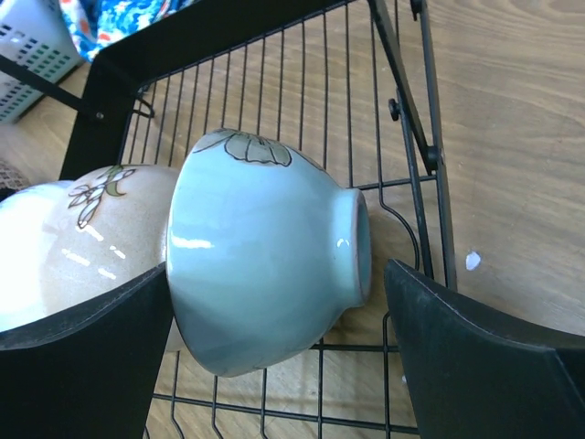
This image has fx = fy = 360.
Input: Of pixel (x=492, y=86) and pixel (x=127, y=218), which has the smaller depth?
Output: pixel (x=127, y=218)
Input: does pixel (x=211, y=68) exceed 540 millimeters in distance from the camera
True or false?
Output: False
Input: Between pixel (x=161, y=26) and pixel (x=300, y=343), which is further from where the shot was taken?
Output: Pixel (x=161, y=26) is deeper.
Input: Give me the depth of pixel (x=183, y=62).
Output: 325 millimeters from the camera.
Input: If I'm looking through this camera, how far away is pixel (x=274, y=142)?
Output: Around 166 millimeters.
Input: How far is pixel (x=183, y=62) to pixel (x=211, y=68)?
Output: Around 26 millimeters, point to point.
